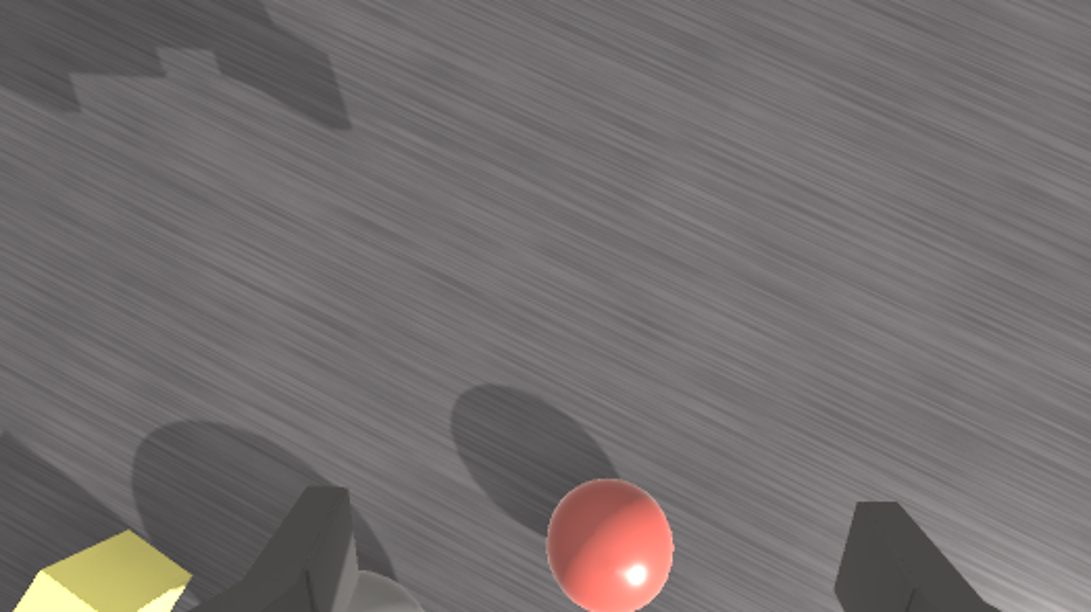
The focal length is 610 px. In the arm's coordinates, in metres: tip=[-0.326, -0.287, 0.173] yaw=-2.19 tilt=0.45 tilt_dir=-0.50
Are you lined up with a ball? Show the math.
Ball: at (609, 546)
Going straight down, the gripper lands at: (590, 423)
Offset right in the image ≈ 0.006 m
Offset up in the image ≈ -0.030 m
Image right, in the arm's axes = (cos(yaw), sin(yaw)) = (cos(-2.19), sin(-2.19)) = (-0.580, -0.814)
Image up, in the arm's axes = (-sin(yaw), cos(yaw)) = (0.814, -0.580)
Move = offset right × image right + offset up × image up = 0.006 × (-0.580, -0.814) + (-0.030) × (0.814, -0.580) = (-0.028, 0.013) m
Goal = tip + move = (-0.326, -0.287) + (-0.028, 0.013) = (-0.354, -0.274) m
Distance to move = √((-0.028)² + 0.013²) = 0.031 m
Lined up (within 0.02 m)? 0.031 ≥ 0.02, so no
